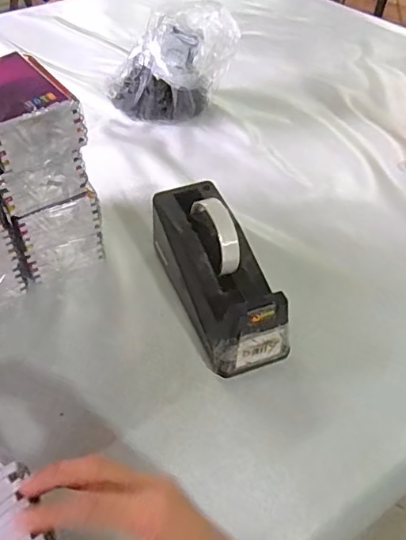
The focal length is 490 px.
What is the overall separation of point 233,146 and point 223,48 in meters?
0.153

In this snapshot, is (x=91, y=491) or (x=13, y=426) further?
(x=13, y=426)

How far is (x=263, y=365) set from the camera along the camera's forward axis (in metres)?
0.516

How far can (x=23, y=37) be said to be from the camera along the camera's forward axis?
43.95 inches

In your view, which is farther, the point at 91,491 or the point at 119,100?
the point at 119,100

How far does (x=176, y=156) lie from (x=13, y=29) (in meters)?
0.681

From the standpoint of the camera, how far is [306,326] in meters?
0.554

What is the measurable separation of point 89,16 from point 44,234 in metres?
0.982

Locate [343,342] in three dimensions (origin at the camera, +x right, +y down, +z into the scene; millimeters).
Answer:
(142, 72, 541)

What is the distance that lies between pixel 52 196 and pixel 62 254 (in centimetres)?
8.9

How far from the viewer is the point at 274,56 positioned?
3.419 ft

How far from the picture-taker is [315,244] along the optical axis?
0.653m

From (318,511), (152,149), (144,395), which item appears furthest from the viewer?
(152,149)

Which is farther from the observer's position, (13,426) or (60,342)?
(60,342)

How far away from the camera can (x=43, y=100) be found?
0.435 m

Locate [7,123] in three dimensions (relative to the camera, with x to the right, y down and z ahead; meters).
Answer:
(-0.179, -0.134, 0.414)

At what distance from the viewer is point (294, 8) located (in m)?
1.199

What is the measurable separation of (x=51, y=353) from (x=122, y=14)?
109.3cm

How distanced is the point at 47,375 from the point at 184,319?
156mm

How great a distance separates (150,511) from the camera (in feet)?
0.964

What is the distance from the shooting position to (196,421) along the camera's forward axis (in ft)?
1.579

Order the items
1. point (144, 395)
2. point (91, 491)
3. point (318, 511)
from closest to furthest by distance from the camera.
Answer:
point (91, 491) < point (318, 511) < point (144, 395)

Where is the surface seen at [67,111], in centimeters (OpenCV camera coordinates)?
(-13.1, -15.4, 44.5)
